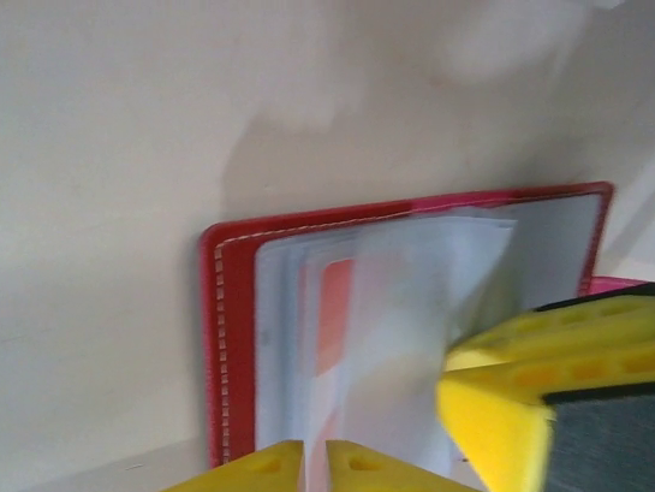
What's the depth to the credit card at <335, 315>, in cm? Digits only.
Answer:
11.2
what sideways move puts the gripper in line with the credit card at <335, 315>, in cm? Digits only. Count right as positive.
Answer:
+0.5
